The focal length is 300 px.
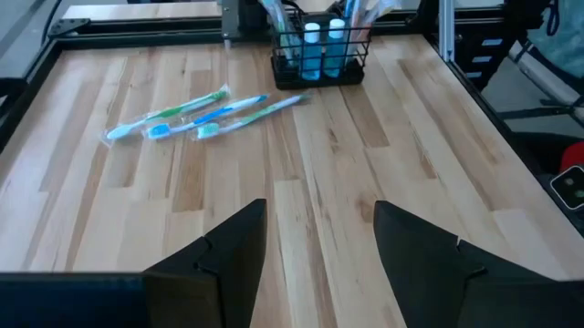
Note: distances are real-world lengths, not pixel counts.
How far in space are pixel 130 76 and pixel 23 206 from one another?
0.263 metres

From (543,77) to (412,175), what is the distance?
7.843 feet

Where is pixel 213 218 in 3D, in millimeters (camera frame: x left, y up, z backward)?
(95, -61, -350)

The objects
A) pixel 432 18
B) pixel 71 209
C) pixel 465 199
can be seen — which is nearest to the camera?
pixel 71 209

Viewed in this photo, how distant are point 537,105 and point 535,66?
46.3cm

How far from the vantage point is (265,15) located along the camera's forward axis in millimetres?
567

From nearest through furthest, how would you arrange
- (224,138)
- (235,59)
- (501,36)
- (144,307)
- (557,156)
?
(144,307) → (224,138) → (235,59) → (501,36) → (557,156)

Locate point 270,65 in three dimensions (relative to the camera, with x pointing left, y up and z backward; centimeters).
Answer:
(4.3, 18.8, -54.5)

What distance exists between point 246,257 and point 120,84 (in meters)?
0.526

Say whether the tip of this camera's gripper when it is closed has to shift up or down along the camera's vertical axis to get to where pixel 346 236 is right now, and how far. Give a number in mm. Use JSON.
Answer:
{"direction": "down", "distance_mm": 62}

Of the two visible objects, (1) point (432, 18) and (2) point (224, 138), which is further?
(1) point (432, 18)

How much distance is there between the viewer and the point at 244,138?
1.413 ft

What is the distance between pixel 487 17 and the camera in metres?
0.668

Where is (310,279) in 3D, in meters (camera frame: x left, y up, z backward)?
(-0.018, -0.118, -0.311)

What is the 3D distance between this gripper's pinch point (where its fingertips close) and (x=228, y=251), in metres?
0.048

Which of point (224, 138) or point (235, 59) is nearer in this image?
point (224, 138)

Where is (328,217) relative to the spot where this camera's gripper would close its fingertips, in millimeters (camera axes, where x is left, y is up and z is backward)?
(-31, -42, -248)

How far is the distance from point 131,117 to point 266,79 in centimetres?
22.5

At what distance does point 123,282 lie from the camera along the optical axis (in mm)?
35

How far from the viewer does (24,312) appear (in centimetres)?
3.5

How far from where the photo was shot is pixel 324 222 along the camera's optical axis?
0.352 metres

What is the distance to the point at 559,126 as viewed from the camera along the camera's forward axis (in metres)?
1.776

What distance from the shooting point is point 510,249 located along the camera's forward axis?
0.339 metres

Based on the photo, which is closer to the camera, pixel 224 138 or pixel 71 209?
pixel 71 209

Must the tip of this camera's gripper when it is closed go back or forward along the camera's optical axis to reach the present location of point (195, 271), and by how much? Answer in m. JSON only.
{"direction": "back", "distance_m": 0.050}

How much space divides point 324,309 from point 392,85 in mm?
394

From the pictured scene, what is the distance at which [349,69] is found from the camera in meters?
0.505
